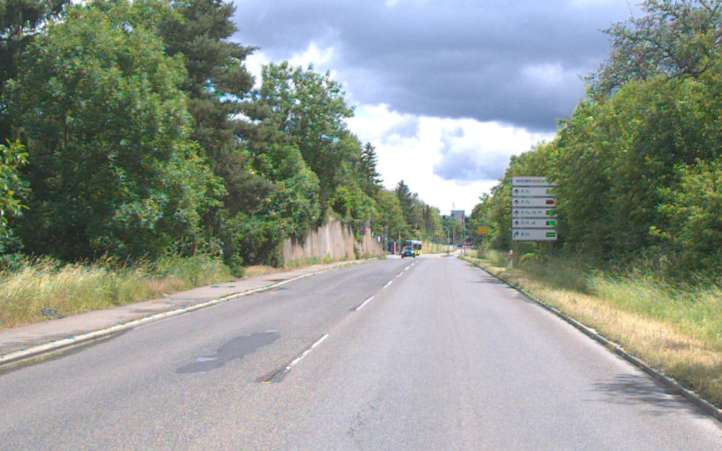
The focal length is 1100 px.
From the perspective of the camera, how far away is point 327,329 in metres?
19.0

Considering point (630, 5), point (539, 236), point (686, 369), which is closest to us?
point (686, 369)

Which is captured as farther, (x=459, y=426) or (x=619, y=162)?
(x=619, y=162)

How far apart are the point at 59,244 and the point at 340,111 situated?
145 ft

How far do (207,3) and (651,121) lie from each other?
20803mm

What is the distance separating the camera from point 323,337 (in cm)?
1744

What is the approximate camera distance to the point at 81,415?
34.0ft

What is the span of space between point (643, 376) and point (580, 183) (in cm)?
2967

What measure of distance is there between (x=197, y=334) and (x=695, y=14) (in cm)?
2874

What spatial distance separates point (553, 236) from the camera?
198 feet

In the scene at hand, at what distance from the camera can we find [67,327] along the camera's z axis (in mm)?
22297

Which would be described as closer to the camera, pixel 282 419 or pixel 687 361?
pixel 282 419

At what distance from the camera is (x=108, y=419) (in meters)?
10.1

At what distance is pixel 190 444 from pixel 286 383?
11.3 feet

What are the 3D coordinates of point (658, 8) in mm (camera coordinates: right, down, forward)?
(11961, -8329, 43593)

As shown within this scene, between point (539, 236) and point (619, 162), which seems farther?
point (539, 236)

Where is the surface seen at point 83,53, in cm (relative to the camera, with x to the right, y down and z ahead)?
(-783, -465, 3234)

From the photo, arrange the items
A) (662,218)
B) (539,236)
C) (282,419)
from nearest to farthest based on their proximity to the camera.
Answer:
(282,419)
(662,218)
(539,236)

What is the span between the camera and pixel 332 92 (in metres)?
74.6

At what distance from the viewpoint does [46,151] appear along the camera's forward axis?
3740 cm

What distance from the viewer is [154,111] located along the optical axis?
3169 centimetres

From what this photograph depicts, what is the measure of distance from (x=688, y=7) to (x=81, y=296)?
27611 millimetres

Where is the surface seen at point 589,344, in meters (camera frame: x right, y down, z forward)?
(3.47, 1.73, 16.54)
